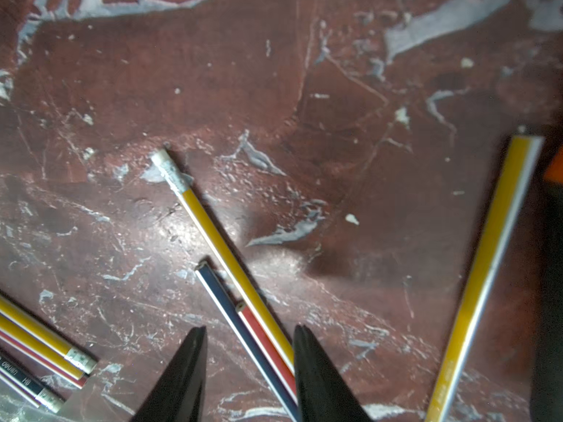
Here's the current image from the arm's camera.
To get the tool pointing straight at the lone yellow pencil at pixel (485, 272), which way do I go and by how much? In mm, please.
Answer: Right: 90 mm, up: 23 mm.
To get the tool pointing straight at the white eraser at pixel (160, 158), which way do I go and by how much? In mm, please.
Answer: Left: 41 mm, up: 53 mm.
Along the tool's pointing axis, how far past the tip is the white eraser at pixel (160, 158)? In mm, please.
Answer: 45 mm.
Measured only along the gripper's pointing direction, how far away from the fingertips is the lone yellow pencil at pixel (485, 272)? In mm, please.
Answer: 11 mm.
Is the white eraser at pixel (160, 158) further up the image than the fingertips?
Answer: Yes.
